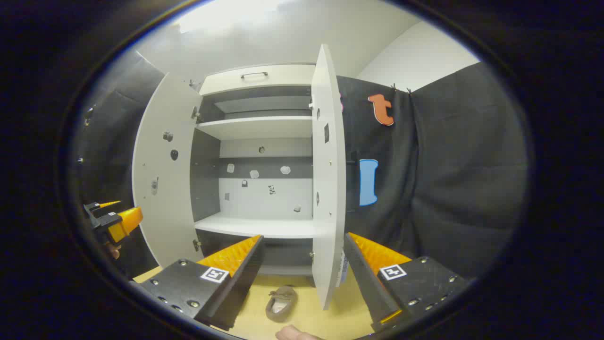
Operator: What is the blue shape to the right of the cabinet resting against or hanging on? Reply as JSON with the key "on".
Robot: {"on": "black cloth"}
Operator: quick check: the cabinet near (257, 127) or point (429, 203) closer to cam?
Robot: cabinet near (257, 127)
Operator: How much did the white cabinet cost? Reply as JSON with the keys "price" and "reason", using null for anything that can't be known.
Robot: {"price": null, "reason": "The photo can't show what the cabinet cost."}
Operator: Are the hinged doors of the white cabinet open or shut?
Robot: Open
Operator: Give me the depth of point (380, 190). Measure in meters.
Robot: 0.904
